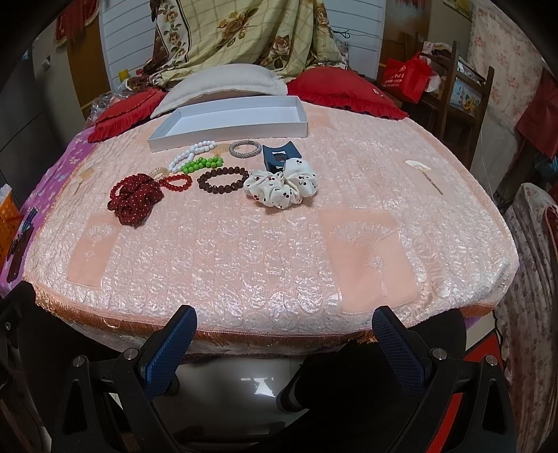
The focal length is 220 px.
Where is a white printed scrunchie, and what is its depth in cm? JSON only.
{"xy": [281, 189], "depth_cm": 24.4}
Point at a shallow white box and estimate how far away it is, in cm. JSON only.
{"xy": [254, 117], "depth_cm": 44.8}
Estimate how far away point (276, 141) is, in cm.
37.4
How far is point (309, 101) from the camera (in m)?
0.525
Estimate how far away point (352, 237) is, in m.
0.239
